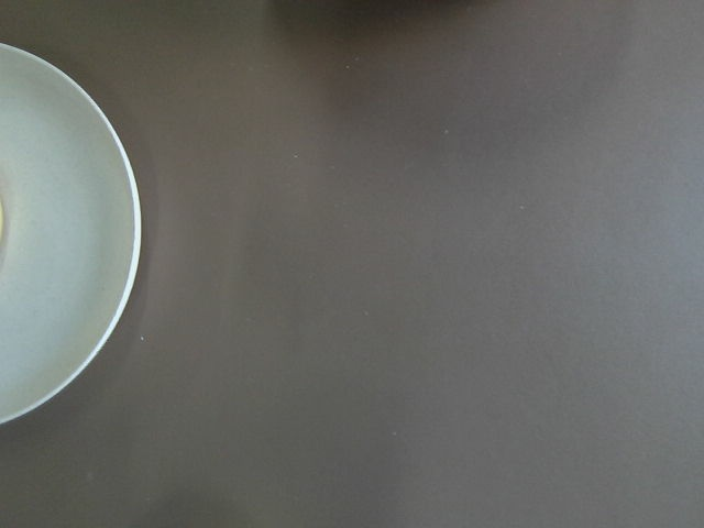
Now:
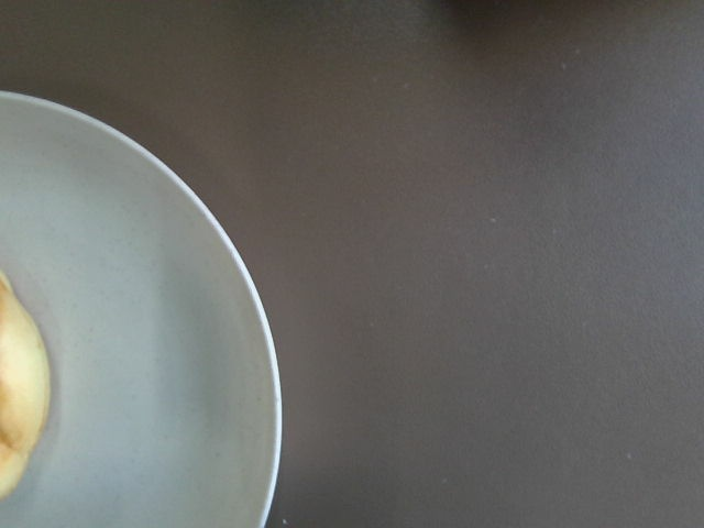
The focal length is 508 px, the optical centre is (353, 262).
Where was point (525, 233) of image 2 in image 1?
[313, 166]
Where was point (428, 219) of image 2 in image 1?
[254, 152]
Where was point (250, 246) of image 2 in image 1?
[140, 159]
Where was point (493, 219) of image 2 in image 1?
[295, 156]
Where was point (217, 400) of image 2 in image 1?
[104, 252]
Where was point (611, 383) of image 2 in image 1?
[357, 265]
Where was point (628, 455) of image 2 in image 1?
[364, 313]
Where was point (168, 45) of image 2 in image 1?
[106, 30]
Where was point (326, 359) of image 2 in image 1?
[180, 235]
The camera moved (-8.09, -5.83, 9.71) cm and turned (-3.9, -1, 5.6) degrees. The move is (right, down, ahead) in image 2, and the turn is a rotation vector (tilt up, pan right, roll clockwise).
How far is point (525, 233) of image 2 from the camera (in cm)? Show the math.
Same point in image 1: (313, 166)
Lens distortion: small
Without the rotation = (313, 166) rotated by (3.9, 1, -5.6) degrees = (310, 134)
Disparity in x = 310 − 525 = -215 px
Pixels from centre = 310 − 353 = -43 px
Depth = (focal length × move right − pixels from centre × move ahead) / disparity = (508 × (-8.09) − (-43) × 9.71) / (-215) = (-4109.72 − (-417.53)) / (-215) = -3692.19 / (-215) = 17.2 cm
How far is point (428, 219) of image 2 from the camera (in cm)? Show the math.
Same point in image 1: (254, 152)
Lens distortion: small
Without the rotation = (254, 152) rotated by (3.9, 1, -5.6) degrees = (250, 126)
Disparity in x = 250 − 428 = -178 px
Pixels from centre = 250 − 353 = -103 px
Depth = (focal length × move right − pixels from centre × move ahead) / disparity = (508 × (-8.09) − (-103) × 9.71) / (-178) = (-4109.72 − (-1000.13)) / (-178) = -3109.59 / (-178) = 17.5 cm
